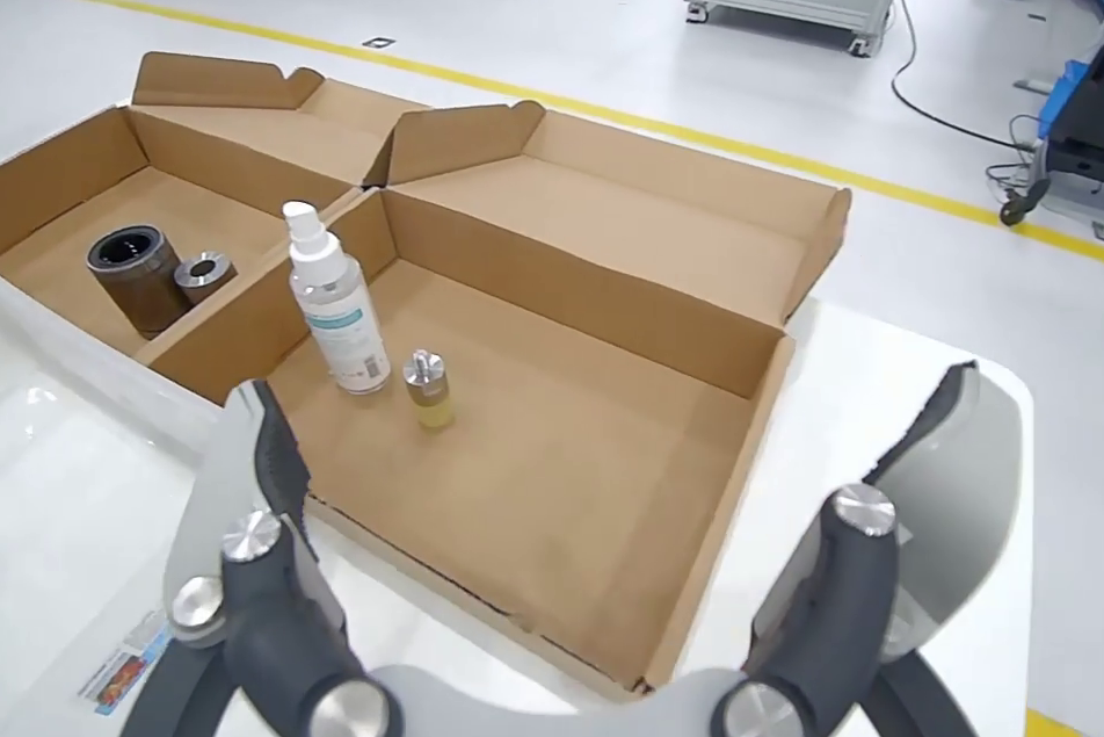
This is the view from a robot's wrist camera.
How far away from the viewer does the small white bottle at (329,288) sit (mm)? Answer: The photo places the small white bottle at (329,288) at a depth of 310 mm.
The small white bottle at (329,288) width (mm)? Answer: The span of the small white bottle at (329,288) from edge to edge is 38 mm.
